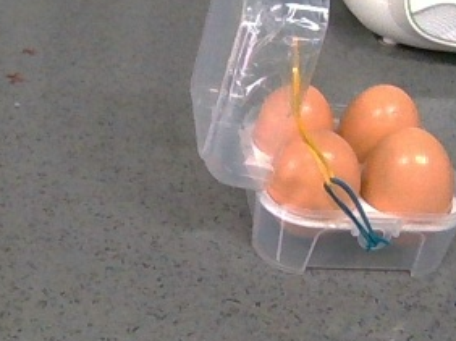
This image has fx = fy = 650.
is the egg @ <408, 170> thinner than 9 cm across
yes
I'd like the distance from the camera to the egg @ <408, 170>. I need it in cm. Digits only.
29.2
